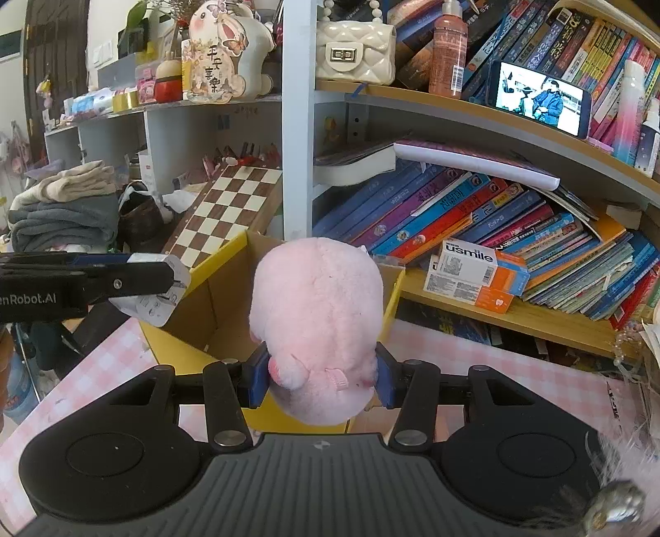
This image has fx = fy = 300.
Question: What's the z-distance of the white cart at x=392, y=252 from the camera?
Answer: Not visible

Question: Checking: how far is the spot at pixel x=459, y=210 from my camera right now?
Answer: 43.5 centimetres

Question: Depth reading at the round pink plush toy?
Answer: 11.8 centimetres

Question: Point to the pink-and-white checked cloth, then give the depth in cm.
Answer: x=103, y=368, 35.3 centimetres

